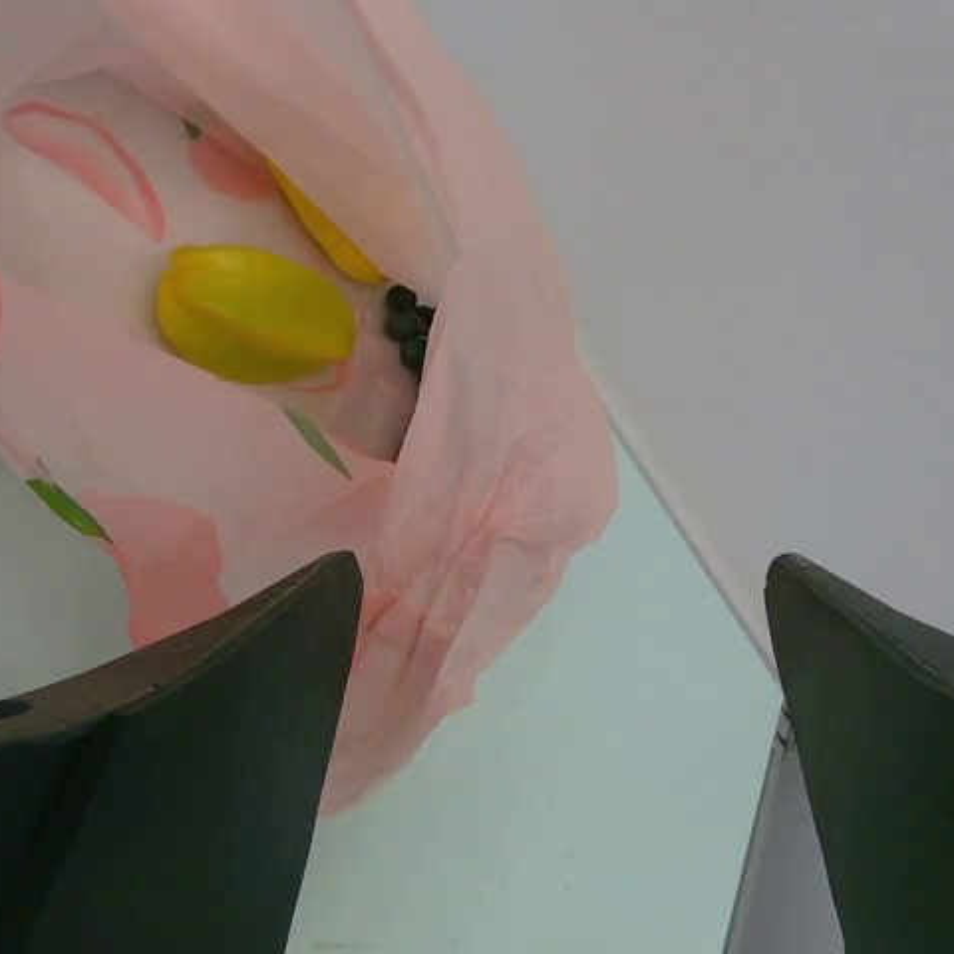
Q1. How far does the hand need to go straight ahead to be even with the yellow fruit near (255, 313)? In mm, please. A rough figure will do. Just the number.
A1. 189

Q2. Where does the yellow fruit near (255, 313) sit, left or right, with respect to the gripper?
A2. left

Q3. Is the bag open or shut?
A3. It's open.

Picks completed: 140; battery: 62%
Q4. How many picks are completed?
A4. 140 picks

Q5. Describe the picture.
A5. Two dark gripper fingers hover over a pale surface, beside a crumpled pink bag holding yellow fruit-like objects and a cluster of small dark round things.

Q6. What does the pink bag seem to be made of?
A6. It seems to be made of thin, translucent plastic.

